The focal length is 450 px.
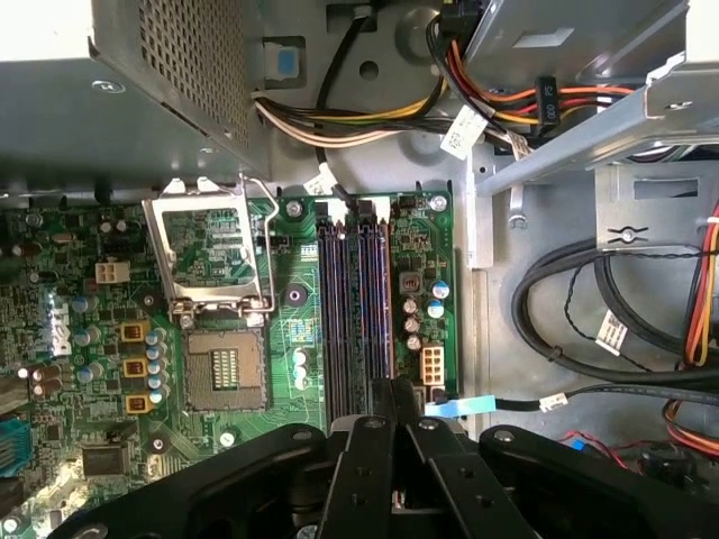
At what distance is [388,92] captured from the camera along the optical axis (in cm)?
22.7

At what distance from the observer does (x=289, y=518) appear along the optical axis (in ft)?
0.349

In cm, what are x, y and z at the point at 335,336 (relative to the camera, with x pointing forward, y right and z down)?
(21.9, -1.2, 3.0)

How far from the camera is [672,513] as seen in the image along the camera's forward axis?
0.076m

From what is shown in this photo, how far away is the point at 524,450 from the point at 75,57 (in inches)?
4.81

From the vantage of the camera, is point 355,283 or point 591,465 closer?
point 591,465

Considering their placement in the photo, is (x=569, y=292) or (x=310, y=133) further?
(x=569, y=292)

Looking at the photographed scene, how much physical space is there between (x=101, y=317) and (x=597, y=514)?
8.92 inches

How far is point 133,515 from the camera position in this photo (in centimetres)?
7.7

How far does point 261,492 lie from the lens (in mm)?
98

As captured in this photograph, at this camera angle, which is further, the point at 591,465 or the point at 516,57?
the point at 516,57

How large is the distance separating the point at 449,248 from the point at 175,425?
0.548 ft

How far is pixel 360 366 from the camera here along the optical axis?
22.0cm

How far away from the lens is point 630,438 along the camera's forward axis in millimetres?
239

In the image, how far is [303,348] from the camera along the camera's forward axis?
225 millimetres

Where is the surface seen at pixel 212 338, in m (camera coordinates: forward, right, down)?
(0.223, -0.074, 0.032)

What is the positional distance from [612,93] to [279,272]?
0.580 ft

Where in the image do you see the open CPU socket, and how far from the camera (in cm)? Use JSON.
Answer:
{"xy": [219, 303], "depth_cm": 21.7}
